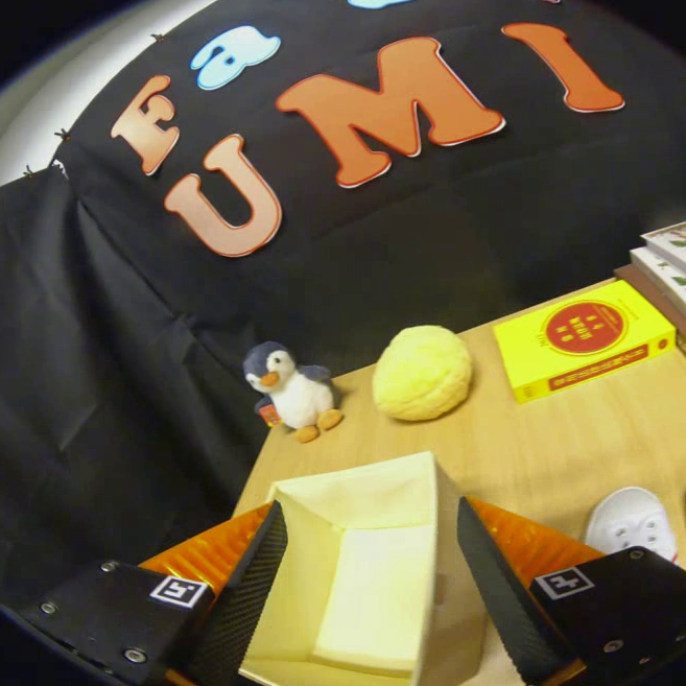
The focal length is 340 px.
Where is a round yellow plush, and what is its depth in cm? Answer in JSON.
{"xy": [422, 370], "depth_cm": 49.1}
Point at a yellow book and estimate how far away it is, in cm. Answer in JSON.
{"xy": [598, 330], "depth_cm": 42.9}
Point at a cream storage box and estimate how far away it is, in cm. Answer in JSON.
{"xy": [376, 581], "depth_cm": 33.0}
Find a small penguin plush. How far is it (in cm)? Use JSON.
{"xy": [292, 385], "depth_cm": 63.5}
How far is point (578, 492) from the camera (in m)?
0.31
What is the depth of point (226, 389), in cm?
101.9
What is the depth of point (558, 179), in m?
0.50
